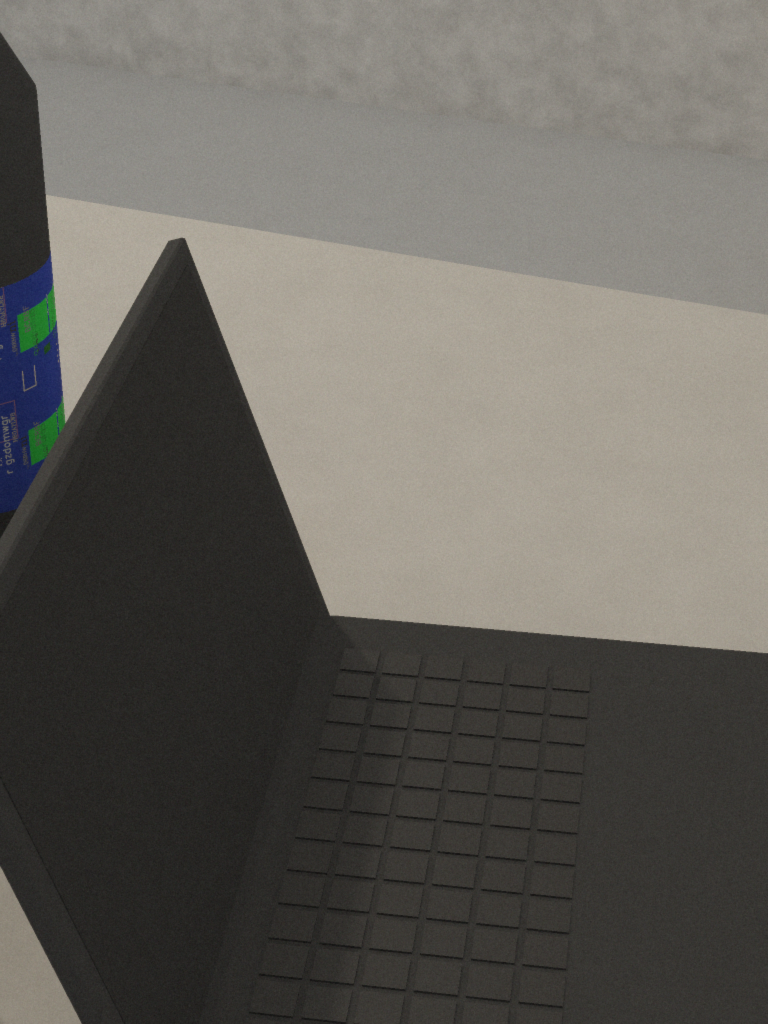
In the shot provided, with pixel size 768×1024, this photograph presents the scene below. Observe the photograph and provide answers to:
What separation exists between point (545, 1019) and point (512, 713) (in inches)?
7.07

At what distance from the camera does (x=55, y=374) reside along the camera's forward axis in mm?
942

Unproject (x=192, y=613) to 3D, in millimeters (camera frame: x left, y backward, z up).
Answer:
(73, -761, -39)

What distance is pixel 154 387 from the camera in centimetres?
76.8

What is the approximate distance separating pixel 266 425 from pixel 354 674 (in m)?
0.254

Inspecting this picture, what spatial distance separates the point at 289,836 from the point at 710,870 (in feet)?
0.546

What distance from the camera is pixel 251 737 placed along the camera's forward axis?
2.613 ft

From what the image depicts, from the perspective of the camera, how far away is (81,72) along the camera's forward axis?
4389 millimetres

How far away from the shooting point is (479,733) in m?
0.848

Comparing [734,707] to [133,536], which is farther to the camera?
[734,707]

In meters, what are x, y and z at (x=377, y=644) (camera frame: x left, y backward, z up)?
(0.003, -0.904, -0.060)

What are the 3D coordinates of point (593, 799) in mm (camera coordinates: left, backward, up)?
(-86, -813, -118)

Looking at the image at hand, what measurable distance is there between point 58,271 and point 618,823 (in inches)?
24.55

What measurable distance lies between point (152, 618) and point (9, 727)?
0.127 meters

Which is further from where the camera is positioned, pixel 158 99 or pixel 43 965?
pixel 158 99

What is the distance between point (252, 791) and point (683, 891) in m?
0.173

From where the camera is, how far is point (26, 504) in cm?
65.3

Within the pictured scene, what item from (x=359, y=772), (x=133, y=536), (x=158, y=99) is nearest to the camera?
(x=133, y=536)

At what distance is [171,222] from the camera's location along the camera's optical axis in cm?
133.7

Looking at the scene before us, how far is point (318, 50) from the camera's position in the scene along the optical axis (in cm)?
421.2

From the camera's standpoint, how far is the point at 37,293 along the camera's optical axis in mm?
908

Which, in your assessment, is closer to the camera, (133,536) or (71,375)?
(133,536)

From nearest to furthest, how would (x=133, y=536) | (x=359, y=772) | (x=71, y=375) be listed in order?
1. (x=133, y=536)
2. (x=359, y=772)
3. (x=71, y=375)
